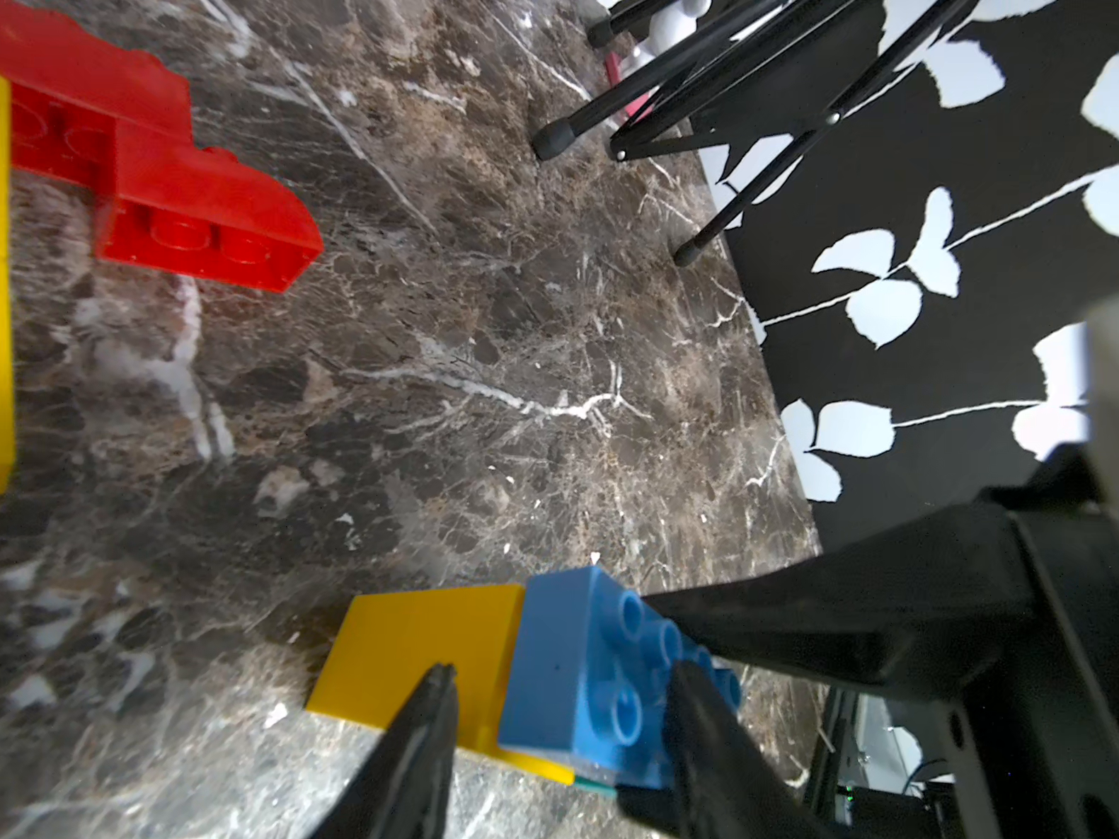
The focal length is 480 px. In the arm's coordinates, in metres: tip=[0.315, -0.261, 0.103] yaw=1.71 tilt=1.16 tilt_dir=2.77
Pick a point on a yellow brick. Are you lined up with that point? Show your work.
Yellow brick: at (403, 632)
Going straight down, the gripper lands at: (554, 682)
Error right in the image ≈ -0.004 m
Error up in the image ≈ 0.011 m
Image right, in the arm's axes = (cos(yaw), sin(yaw)) = (cos(1.71), sin(1.71)) = (-0.139, 0.990)
Image up, in the arm's axes = (-sin(yaw), cos(yaw)) = (-0.990, -0.139)
Move = error right × image right + error up × image up = -0.004 × (-0.139, 0.990) + 0.011 × (-0.990, -0.139) = (-0.010, -0.005) m
New position = tip + move = (0.315, -0.261) + (-0.010, -0.005) = (0.305, -0.266) m
Length of the move = √((-0.010)² + (-0.005)²) = 0.011 m
Lined up (within 0.02 m)? 0.011 < 0.02, so yes
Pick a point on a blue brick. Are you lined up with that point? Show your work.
Blue brick: at (597, 647)
Going straight down, the gripper lands at: (554, 682)
Error right in the image ≈ 0.000 m
Error up in the image ≈ 0.006 m
Image right, in the arm's axes = (cos(yaw), sin(yaw)) = (cos(1.71), sin(1.71)) = (-0.139, 0.990)
Image up, in the arm's axes = (-sin(yaw), cos(yaw)) = (-0.990, -0.139)
Move = error right × image right + error up × image up = 0.000 × (-0.139, 0.990) + 0.006 × (-0.990, -0.139) = (-0.006, -0.001) m
New position = tip + move = (0.315, -0.261) + (-0.006, -0.001) = (0.309, -0.262) m
Length of the move = √((-0.006)² + (-0.001)²) = 0.006 m
Lined up (within 0.02 m)? 0.006 < 0.02, so yes
